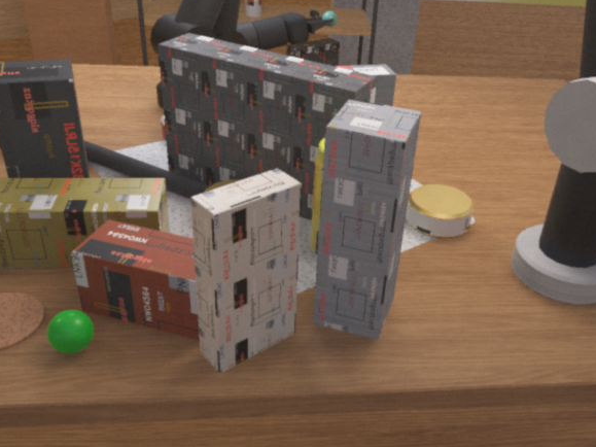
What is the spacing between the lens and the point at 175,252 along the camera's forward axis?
62.5 cm

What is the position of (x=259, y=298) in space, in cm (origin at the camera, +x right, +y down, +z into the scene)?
(-3.4, 6.7, 58.1)

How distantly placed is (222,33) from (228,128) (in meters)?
0.382

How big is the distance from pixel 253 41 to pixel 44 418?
0.797m

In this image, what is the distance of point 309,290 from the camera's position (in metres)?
0.699

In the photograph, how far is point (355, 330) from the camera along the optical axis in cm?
63.8

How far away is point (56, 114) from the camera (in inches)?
29.17

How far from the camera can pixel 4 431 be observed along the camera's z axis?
56.92 inches

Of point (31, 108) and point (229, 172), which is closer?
point (31, 108)

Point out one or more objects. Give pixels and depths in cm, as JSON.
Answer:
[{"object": "box", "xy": [246, 266], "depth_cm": 55.0}]

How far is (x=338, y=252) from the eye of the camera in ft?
1.961

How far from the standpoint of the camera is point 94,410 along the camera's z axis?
0.567 metres

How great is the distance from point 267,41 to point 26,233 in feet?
2.113

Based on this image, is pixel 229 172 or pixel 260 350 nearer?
pixel 260 350

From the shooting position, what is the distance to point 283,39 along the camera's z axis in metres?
1.197

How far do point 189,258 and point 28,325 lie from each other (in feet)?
0.558

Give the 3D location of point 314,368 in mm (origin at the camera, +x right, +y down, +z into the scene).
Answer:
(16, 136, 601)
